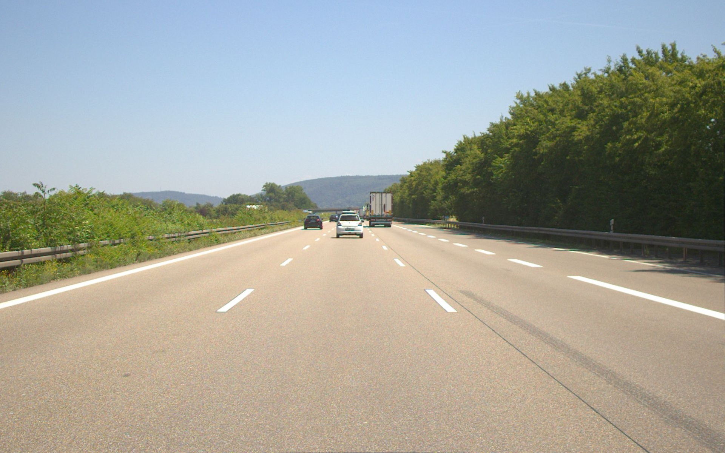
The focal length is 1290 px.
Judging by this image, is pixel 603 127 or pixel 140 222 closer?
pixel 140 222

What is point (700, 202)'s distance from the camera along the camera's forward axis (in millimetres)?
50389

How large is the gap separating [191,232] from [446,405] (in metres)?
44.0

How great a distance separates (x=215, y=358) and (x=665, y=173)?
144 ft

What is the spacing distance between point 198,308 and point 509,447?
12074 millimetres

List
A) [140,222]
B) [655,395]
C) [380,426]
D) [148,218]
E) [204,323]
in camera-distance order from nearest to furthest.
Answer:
[380,426] → [655,395] → [204,323] → [140,222] → [148,218]

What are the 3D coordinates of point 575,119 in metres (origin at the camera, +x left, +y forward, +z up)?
(-11.72, 70.30, 5.52)

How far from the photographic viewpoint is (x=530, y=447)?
8351mm

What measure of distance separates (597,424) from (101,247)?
26784 millimetres

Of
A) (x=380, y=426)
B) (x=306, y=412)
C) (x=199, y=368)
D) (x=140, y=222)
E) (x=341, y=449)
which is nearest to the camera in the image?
(x=341, y=449)

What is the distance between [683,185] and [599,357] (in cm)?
4011

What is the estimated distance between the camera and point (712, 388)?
11150mm

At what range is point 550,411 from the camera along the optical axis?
9801 millimetres

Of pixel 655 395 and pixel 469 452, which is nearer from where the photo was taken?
pixel 469 452

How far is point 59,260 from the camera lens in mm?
30611

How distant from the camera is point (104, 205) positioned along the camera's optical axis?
4113 centimetres

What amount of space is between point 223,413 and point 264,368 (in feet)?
9.21

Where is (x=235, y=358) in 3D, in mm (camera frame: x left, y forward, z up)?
(1293, 13393, -1400)

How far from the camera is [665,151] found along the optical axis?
177 ft

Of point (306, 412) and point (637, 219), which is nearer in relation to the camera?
point (306, 412)

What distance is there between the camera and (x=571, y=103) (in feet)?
253

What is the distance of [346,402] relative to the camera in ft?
33.7

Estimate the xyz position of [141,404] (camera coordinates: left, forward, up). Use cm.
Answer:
(170, 1006, -141)
